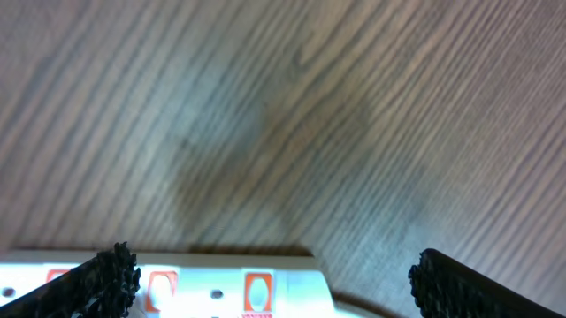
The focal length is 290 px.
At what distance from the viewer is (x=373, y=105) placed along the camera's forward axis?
17.8cm

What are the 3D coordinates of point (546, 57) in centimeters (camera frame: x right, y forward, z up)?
(17.2, 18.4, 6.5)

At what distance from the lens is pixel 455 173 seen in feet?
0.619

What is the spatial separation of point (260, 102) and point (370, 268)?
13.1 centimetres

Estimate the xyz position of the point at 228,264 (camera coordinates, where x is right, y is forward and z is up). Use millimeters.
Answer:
(-30, 167, -62)

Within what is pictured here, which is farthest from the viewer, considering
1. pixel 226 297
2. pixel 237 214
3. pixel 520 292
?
pixel 520 292

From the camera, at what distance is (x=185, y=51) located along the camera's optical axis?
0.165 metres

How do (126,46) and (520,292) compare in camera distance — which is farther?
(520,292)

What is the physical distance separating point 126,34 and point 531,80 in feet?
0.826

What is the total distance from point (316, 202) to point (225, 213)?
0.057 metres

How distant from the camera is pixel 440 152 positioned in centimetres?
18.6

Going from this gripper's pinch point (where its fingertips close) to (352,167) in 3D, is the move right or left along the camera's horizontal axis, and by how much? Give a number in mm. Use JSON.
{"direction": "right", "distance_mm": 46}

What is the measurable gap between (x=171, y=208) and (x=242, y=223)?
0.147 feet

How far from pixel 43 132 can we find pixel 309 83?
0.517 feet

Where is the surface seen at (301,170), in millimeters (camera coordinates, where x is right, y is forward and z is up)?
(13, 179, -8)

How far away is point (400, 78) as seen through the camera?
17.7cm

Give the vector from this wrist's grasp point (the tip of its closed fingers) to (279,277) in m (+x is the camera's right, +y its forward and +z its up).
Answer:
(-0.001, 0.069, -0.034)

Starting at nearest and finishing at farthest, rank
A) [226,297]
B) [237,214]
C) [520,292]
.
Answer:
[226,297] < [237,214] < [520,292]

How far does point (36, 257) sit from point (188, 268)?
8.6cm

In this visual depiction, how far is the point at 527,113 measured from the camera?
0.616ft

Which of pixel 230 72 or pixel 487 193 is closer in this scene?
pixel 230 72

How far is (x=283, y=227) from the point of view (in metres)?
0.183

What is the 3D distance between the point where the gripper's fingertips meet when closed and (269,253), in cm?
9.3

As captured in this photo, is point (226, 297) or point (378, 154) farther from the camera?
point (378, 154)

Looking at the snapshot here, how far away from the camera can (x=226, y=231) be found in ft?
0.591

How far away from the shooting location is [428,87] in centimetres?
17.9

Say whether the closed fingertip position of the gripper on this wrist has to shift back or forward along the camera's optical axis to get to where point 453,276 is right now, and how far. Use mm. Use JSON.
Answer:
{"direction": "back", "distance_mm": 18}
